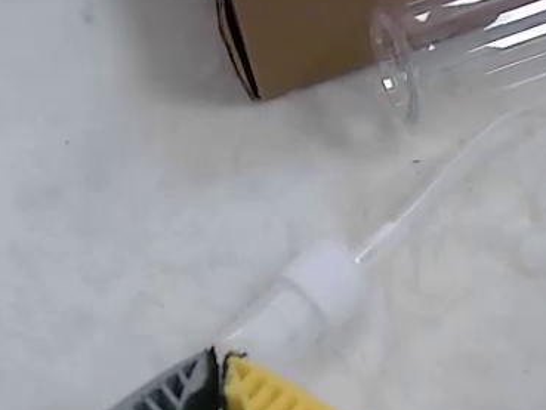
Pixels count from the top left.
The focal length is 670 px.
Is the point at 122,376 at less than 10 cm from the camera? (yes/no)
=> No
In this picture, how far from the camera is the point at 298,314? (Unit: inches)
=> ~7.5 in
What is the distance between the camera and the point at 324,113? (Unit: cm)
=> ~23.2 cm
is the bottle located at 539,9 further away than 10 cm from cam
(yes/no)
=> Yes
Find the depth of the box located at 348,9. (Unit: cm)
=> ~21.7 cm
